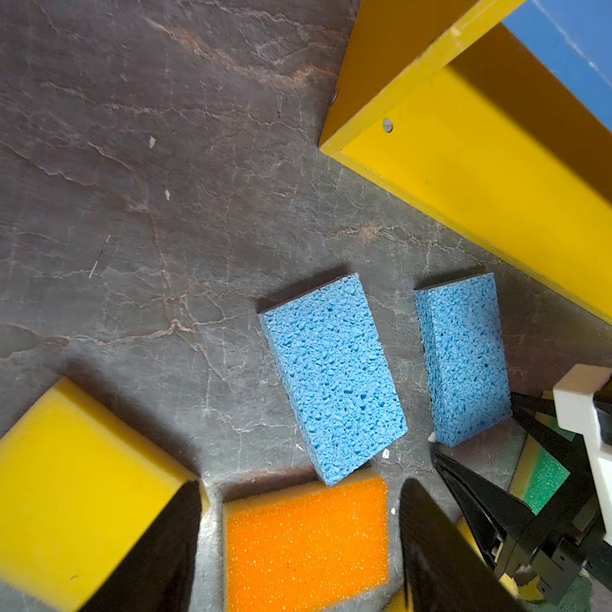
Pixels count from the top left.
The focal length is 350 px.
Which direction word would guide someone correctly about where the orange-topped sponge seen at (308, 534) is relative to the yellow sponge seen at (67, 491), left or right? right
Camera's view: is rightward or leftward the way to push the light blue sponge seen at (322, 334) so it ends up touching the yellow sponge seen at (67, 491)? leftward
